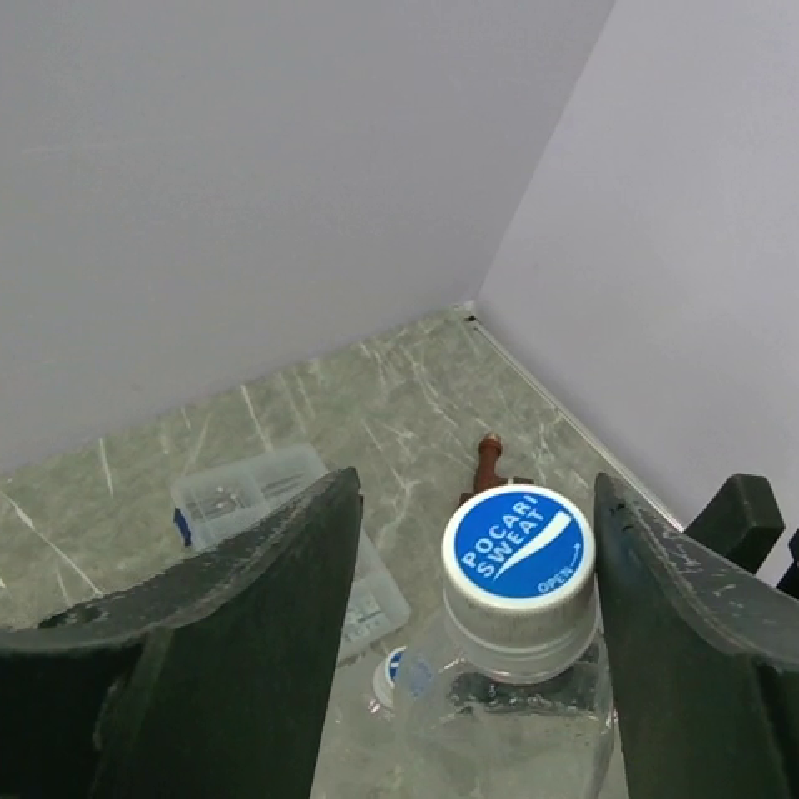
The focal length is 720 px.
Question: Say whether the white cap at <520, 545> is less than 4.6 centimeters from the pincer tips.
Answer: Yes.

